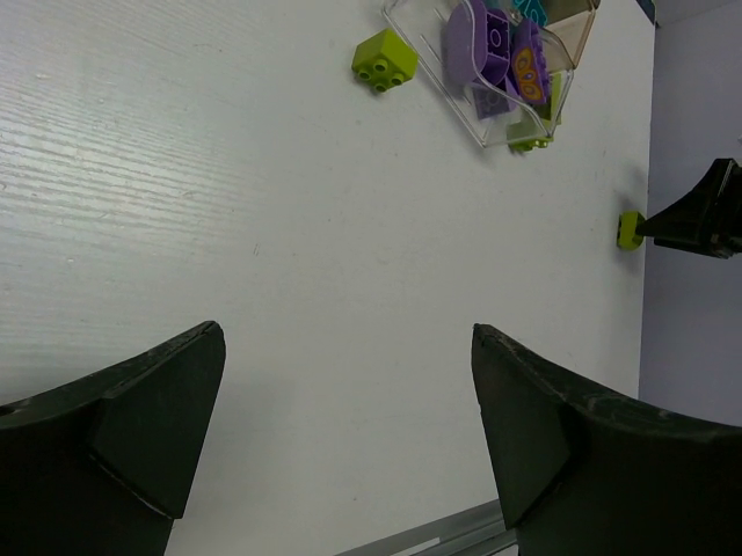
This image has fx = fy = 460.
**An arrow in the image starts at the lime green lego at (385, 63) and ends at the purple lego at (529, 60). Ignoring vertical movement, which way does it point, right or left?
A. right
B. left**
A.

**If the camera were level and pointing due south, would the purple lego at (529, 60) be toward the east or west?
A. west
B. east**
A.

